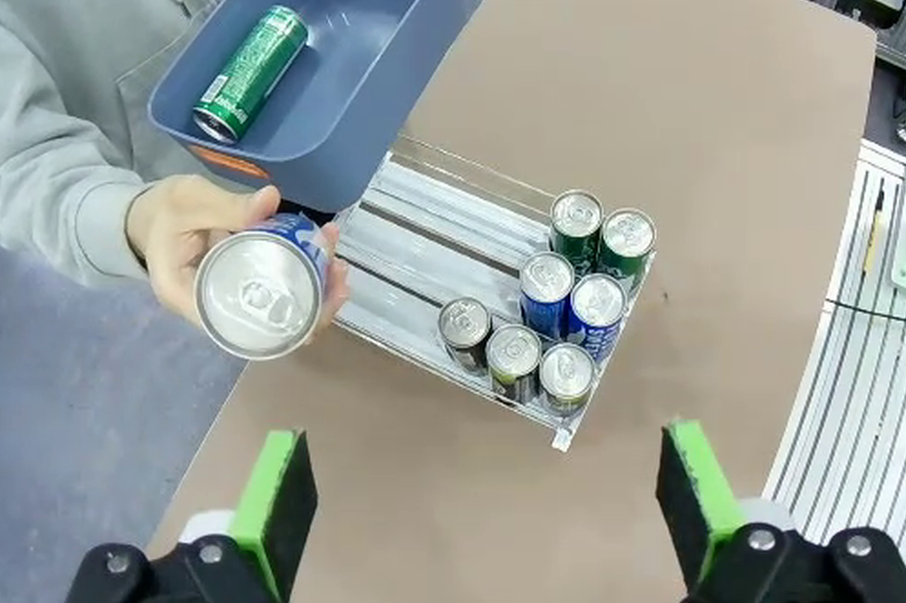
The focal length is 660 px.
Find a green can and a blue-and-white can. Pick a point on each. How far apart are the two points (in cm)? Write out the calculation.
Green can: pixel (236, 97), depth ≈ 54.6 cm
Blue-and-white can: pixel (600, 297), depth ≈ 59.7 cm
Gap in the image plane ≈ 37.4 cm
Depth gap = 59.7 - 54.6 = 5.1 cm
Total distance = √(gap in the image plane² + depth gap²) = √(37.4² + 5.1²) = 37.7 cm
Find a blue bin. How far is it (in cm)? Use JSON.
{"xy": [381, 10], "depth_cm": 62.6}
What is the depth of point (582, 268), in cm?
69.1
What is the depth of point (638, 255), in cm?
61.4
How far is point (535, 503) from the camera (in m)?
0.653
